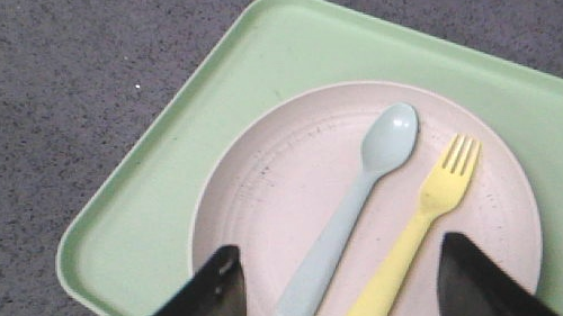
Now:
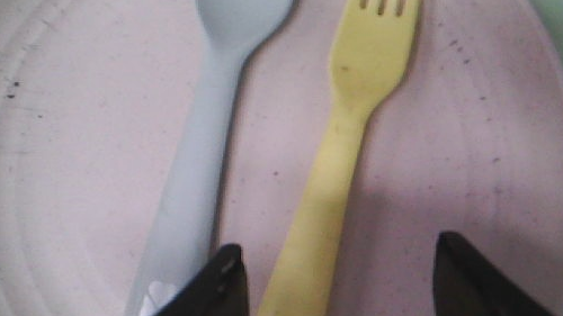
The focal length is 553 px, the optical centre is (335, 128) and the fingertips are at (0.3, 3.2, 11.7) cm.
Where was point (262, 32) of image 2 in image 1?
[389, 167]
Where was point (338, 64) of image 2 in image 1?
[424, 192]
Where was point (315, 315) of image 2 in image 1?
[381, 313]
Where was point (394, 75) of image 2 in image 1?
[452, 203]
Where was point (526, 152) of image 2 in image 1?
[516, 258]
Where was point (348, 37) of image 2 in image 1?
[432, 180]
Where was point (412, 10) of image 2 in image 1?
[468, 174]
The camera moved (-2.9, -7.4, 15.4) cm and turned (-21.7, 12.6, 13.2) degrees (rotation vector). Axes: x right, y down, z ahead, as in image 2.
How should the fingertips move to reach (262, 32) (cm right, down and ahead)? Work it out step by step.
Same point in image 1: (389, 167)
Lens distortion: small
Without the rotation = (389, 167) rotated by (21.7, -12.6, -13.2) degrees = (249, -47)
Shift in y = -47 − 32 = -79 px
Pixels from centre = -47 − 128 = -175 px
Depth = (focal length × move down − pixels from centre × move ahead) / shift = (553 × (-7.4) − (-175) × 15.4) / (-79) = (-4092.2 − (-2695)) / (-79) = -1397.2 / (-79) = 17.7 cm
Right of the camera = (x − centre x) × depth / focal length = (262 − 335) × 17.7 / 553 = -2.3 cm
Down from the camera = (y − centre y) × depth / focal length = (32 − 128) × 17.7 / 553 = -3.1 cm
Offset = (right, down, depth) − fingertips = (-2.3, -3.1, 17.7) − (0.3, 3.2, 11.7) = (-2.6, -6.3, 6.0) cm
Would the fingertips close on that exact spot? no
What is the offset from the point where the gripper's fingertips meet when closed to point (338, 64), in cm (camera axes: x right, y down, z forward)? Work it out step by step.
Same point in image 1: (424, 192)
Lens distortion: small
Without the rotation = (424, 192) rotated by (21.7, -12.6, -13.2) degrees = (290, -28)
Shift in y = -28 − 64 = -92 px
Pixels from centre = -28 − 128 = -156 px
Depth = (focal length × move down − pixels from centre × move ahead) / shift = (553 × (-7.4) − (-156) × 15.4) / (-92) = (-4092.2 − (-2402.4)) / (-92) = -1689.8 / (-92) = 18.4 cm
Right of the camera = (x − centre x) × depth / focal length = (338 − 335) × 18.4 / 553 = 0.1 cm
Down from the camera = (y − centre y) × depth / focal length = (64 − 128) × 18.4 / 553 = -2.1 cm
Offset = (right, down, depth) − fingertips = (0.1, -2.1, 18.4) − (0.3, 3.2, 11.7) = (-0.2, -5.3, 6.7) cm
Would the fingertips close on that exact spot? no
